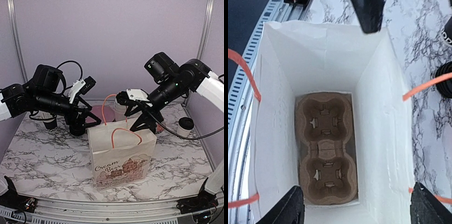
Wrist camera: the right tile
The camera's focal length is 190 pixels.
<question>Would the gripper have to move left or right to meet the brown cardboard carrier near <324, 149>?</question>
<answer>Left.</answer>
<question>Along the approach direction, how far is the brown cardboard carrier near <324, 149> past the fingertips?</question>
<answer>8.1 in.</answer>
